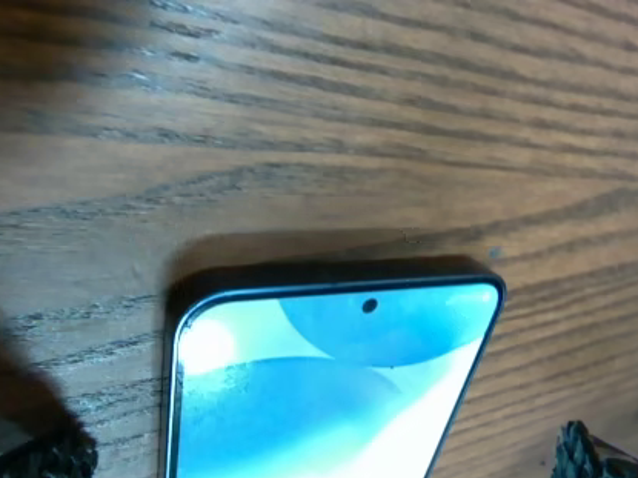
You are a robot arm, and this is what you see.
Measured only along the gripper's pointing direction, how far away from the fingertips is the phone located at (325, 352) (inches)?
0.5 in
